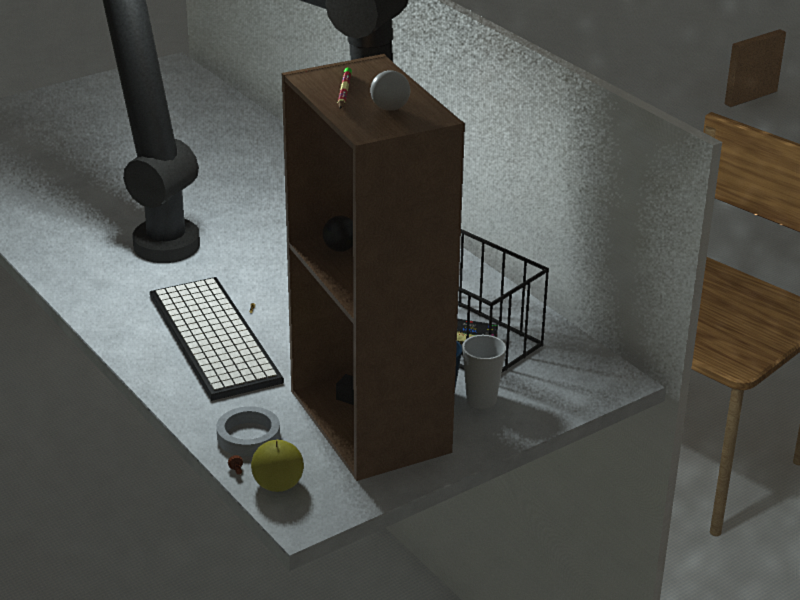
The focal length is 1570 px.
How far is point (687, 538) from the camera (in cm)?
377.9
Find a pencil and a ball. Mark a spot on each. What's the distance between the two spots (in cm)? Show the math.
Pencil: at (344, 87), depth ≈ 229.0 cm
Ball: at (390, 90), depth ≈ 221.2 cm
Offset across the image ≈ 6.9 cm
Depth offset = 229.0 - 221.2 = 7.8 cm
Total distance = √(offset across the image² + depth offset²) = √(6.9² + 7.8²) = 10.4 cm
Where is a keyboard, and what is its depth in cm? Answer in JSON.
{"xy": [215, 338], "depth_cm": 277.1}
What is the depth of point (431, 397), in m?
2.451
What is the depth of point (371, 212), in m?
2.222
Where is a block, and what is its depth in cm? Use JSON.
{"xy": [345, 389], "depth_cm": 261.4}
